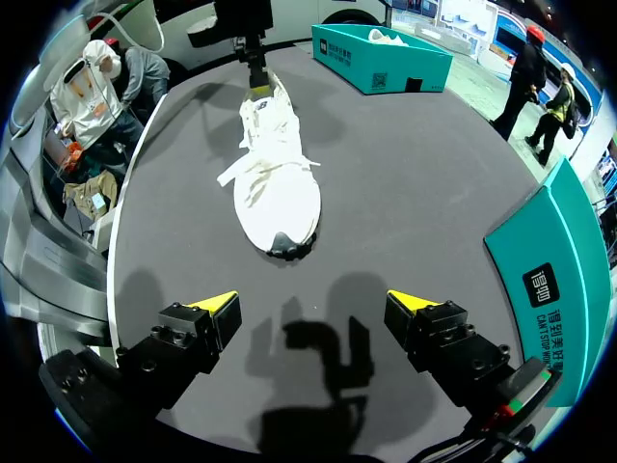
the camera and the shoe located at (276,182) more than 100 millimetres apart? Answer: Yep.
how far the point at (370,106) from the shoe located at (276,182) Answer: 318 millimetres.
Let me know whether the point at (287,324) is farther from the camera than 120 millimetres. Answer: Yep.
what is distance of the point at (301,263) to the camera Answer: 236 millimetres.
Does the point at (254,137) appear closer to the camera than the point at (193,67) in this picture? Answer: Yep.
